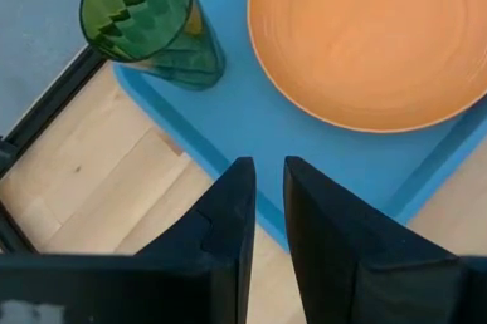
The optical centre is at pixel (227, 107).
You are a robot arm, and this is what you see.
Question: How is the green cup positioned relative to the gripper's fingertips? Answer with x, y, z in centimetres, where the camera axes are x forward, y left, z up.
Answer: (25.2, 8.2, 8.8)

